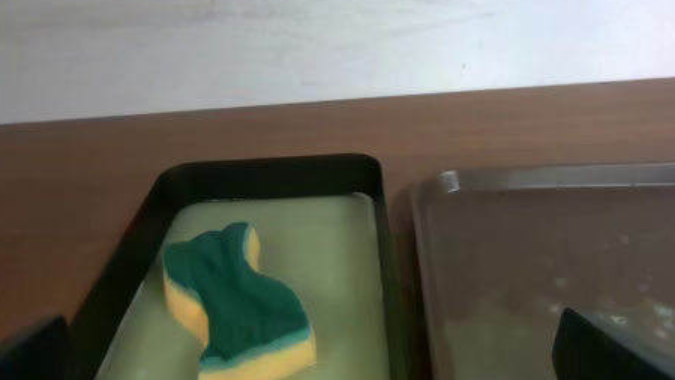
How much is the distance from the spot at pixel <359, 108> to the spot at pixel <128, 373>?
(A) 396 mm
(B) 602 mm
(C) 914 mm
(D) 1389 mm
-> (A)
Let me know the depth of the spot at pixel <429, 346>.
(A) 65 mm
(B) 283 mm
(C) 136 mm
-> (B)
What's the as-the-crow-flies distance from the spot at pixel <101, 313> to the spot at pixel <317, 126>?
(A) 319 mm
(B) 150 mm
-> (A)
